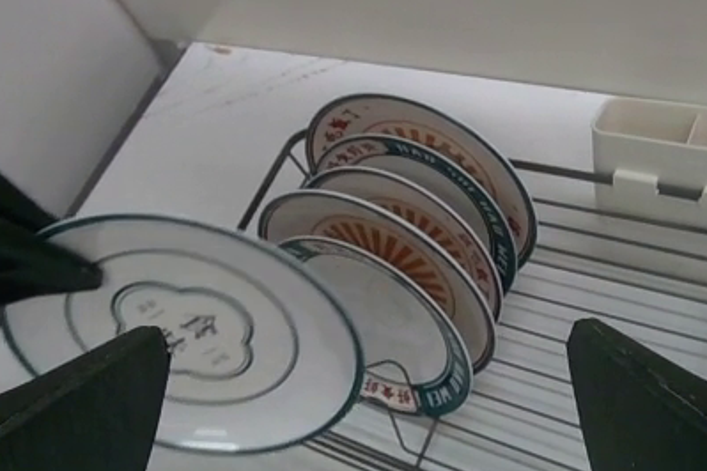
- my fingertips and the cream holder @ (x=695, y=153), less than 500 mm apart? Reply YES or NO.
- YES
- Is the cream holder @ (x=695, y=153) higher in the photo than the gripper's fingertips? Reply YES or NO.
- YES
